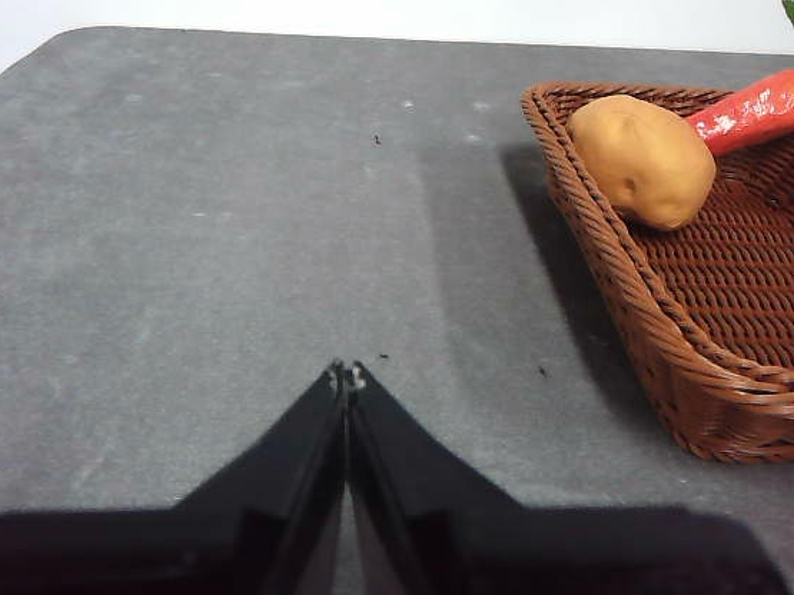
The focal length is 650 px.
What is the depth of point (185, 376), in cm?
28.6
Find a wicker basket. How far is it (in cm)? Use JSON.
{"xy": [700, 295], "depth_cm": 33.3}
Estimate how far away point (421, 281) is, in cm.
35.0
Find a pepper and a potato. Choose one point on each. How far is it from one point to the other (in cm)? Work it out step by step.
Pepper: at (751, 116), depth ≈ 40.0 cm
Potato: at (645, 158), depth ≈ 34.9 cm
Difference across the image ≈ 9.4 cm
Depth difference = 40.0 - 34.9 = 5.1 cm
Straight-line distance = √(difference across the image² + depth difference²) = √(9.4² + 5.1²) = 10.7 cm
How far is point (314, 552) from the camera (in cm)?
9.4
